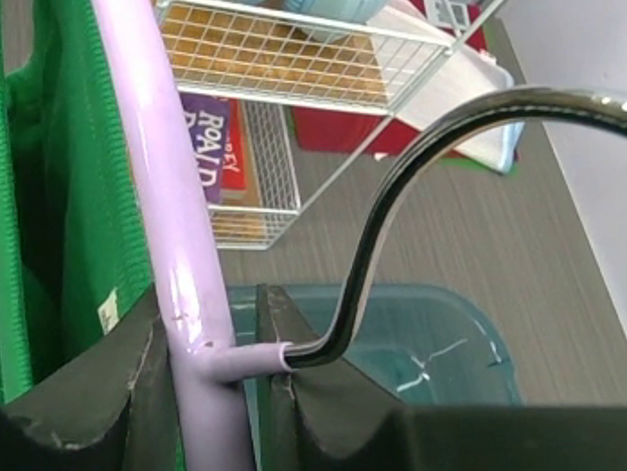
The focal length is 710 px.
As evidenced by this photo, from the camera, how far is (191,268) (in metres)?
0.112

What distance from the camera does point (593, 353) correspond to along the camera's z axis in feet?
2.718

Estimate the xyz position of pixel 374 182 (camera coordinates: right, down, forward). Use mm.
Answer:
(66, -60, 798)

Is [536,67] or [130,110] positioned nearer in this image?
[130,110]

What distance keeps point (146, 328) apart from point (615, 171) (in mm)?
868

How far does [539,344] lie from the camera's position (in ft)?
2.627

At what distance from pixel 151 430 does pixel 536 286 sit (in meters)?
0.803

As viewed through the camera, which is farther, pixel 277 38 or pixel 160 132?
pixel 277 38

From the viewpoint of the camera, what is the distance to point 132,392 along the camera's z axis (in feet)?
0.271

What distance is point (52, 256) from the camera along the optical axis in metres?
0.197

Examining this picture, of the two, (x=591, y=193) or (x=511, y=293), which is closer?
(x=511, y=293)

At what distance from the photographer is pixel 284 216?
0.650 metres

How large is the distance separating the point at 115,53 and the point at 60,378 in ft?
0.210

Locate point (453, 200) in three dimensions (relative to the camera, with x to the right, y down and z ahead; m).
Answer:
(0.160, -0.041, 0.841)

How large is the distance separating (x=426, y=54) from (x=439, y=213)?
1.258 ft

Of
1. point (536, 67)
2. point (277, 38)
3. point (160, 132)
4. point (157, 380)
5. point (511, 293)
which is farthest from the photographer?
point (536, 67)

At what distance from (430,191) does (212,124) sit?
29.3 centimetres

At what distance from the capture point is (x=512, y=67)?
99.4 cm

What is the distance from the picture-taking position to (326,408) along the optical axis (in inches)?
3.16

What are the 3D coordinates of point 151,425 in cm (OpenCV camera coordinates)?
(-1.9, 2.2, 8.0)

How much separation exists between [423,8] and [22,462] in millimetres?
954

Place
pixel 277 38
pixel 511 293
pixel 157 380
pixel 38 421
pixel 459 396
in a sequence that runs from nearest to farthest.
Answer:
pixel 38 421, pixel 157 380, pixel 277 38, pixel 459 396, pixel 511 293

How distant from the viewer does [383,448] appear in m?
0.034
